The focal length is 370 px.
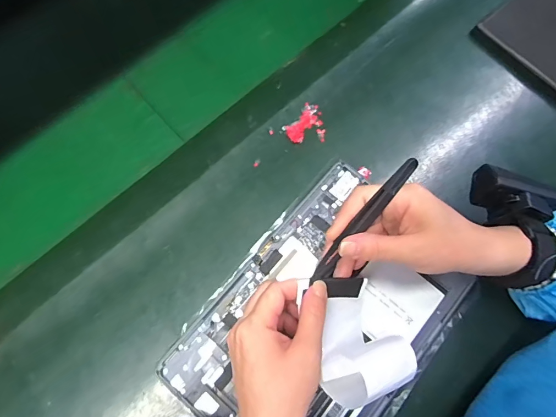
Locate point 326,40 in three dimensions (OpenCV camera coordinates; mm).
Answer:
(57, -195, 430)

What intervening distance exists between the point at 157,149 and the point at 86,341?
20.3 cm

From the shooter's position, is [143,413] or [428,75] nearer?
[143,413]

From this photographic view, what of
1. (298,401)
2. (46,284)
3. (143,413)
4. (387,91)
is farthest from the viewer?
(387,91)

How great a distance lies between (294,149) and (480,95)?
22.4cm

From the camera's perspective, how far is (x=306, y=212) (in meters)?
0.356

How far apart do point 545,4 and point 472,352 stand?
16.58 inches

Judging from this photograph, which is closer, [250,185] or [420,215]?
[420,215]

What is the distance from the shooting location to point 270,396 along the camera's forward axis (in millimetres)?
240

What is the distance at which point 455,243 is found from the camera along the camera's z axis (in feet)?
0.855

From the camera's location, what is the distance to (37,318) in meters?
0.359

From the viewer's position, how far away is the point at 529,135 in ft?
1.312

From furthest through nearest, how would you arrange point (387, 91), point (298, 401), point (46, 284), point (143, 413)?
point (387, 91)
point (46, 284)
point (143, 413)
point (298, 401)

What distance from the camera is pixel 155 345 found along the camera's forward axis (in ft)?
1.147

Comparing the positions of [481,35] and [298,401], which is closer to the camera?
[298,401]

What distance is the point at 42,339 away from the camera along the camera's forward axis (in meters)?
0.350

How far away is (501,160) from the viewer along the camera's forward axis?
1.293ft

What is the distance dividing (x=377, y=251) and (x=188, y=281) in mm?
196

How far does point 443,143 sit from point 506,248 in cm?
16.5

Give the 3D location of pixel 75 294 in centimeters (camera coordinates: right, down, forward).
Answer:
(-19.5, 8.3, 36.0)

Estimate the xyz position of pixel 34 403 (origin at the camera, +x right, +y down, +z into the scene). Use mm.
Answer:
(-219, 176, 338)

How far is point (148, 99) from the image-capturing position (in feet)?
1.411

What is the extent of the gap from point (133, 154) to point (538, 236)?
0.385 meters
